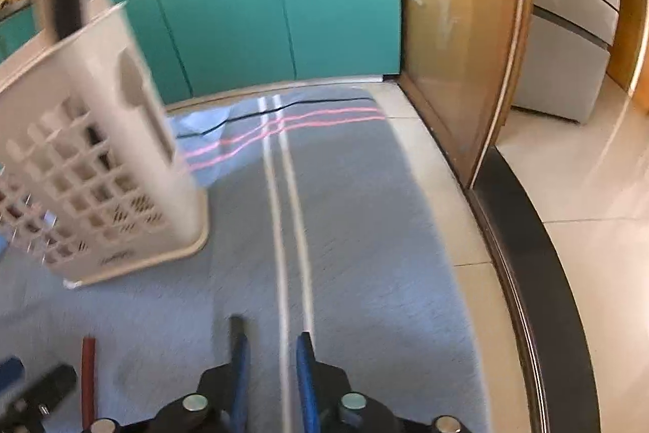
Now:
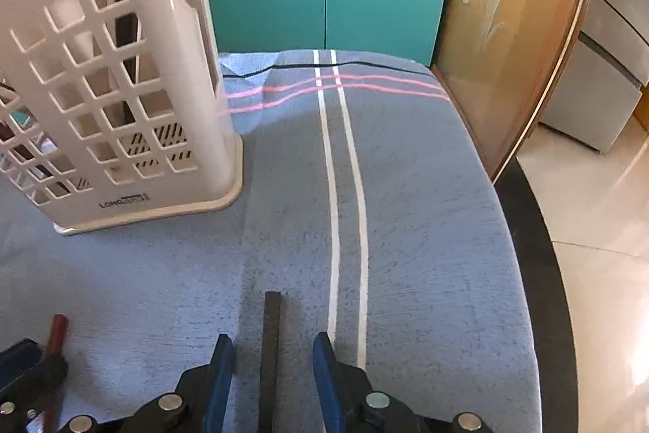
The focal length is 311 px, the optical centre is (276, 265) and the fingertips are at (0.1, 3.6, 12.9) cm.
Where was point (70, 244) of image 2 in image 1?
[78, 296]
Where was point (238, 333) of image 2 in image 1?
[211, 352]
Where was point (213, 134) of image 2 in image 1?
[175, 197]
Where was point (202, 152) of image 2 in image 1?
[168, 213]
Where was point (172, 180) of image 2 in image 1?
[150, 237]
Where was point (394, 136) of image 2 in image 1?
[331, 167]
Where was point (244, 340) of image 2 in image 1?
[215, 357]
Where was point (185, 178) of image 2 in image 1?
[159, 234]
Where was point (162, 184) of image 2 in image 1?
[143, 241]
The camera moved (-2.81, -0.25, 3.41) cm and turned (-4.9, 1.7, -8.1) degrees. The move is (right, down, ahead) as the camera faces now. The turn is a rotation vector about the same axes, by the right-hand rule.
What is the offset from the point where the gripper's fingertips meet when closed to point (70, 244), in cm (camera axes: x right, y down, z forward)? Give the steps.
Same point in image 1: (78, 296)
Lens distortion: too large to triangulate
Depth: about 15.5 cm
Right of the camera: about -12.2 cm
Down from the camera: about -1.2 cm
From the fingertips = (right, down, depth) - fingertips = (-12.2, -1.2, 15.5) - (0.1, 3.6, 12.9) = (-12.3, -4.8, 2.6) cm
Between the fingers? no
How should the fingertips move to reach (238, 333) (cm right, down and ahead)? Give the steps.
Same point in image 1: (211, 352)
Lens distortion: small
Without the rotation = (211, 352) rotated by (4.9, -1.7, 8.1) degrees = (193, 314)
Shift in x = 193 - 238 = -45 px
Pixels from centre = 193 - 276 = -83 px
Depth = (focal length * move right - pixels from centre * move ahead) / shift = (311 * (-2.81) - (-83) * 3.41) / (-45) = (-873.91 - (-283.03)) / (-45) = -590.88 / (-45) = 13.1 cm
Right of the camera = (x - centre x) * depth / focal length = (238 - 276) * 13.1 / 311 = -1.6 cm
Down from the camera = (y - centre y) * depth / focal length = (333 - 265) * 13.1 / 311 = 2.9 cm
From the fingertips = (right, down, depth) - fingertips = (-1.6, 2.9, 13.1) - (0.1, 3.6, 12.9) = (-1.7, -0.7, 0.2) cm
Between the fingers? yes
